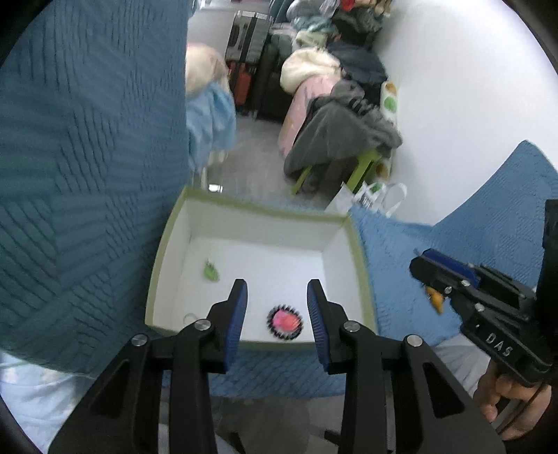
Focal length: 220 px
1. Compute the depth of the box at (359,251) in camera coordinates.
0.271 metres.
